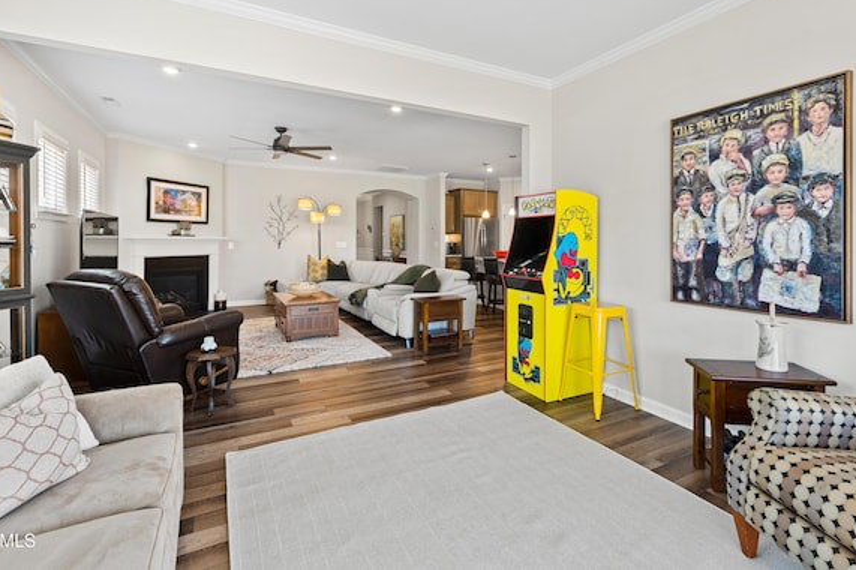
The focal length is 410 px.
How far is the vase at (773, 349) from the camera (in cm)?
218.9
